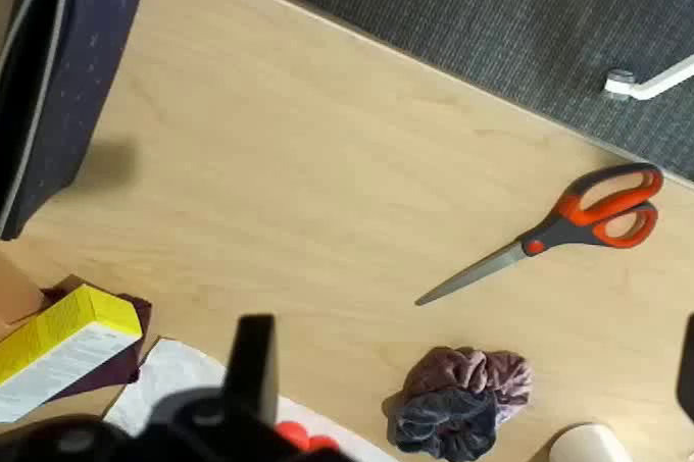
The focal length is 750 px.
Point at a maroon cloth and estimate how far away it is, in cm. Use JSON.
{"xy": [495, 373], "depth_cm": 63.5}
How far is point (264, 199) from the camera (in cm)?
54.1
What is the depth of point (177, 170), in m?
0.522
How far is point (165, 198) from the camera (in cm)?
53.2
